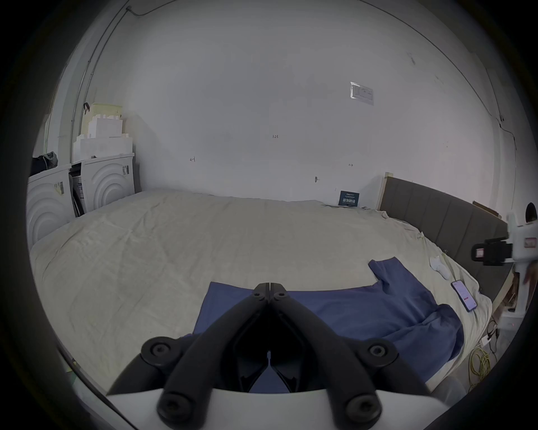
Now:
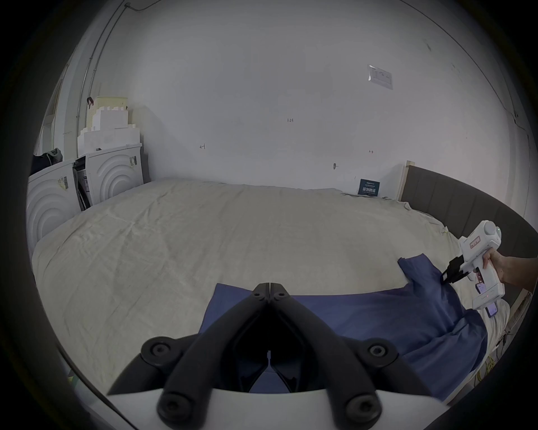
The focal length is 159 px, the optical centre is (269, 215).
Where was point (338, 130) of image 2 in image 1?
[320, 145]
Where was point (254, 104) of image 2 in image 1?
[242, 120]
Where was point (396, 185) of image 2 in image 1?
[376, 195]
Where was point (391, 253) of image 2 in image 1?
[363, 256]
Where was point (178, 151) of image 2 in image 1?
[169, 162]
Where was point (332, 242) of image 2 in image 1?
[309, 248]
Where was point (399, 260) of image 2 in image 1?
[370, 263]
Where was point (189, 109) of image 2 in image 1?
[181, 122]
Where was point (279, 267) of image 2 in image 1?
[262, 268]
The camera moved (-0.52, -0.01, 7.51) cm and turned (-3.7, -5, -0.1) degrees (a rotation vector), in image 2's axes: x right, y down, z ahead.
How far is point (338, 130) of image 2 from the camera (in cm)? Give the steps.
Same point in image 1: (320, 145)
Lens distortion: too large to triangulate
Estimated depth ≈ 92.1 cm
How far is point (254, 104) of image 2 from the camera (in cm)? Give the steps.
Same point in image 1: (242, 120)
Lens distortion: too large to triangulate
Estimated depth ≈ 91.3 cm
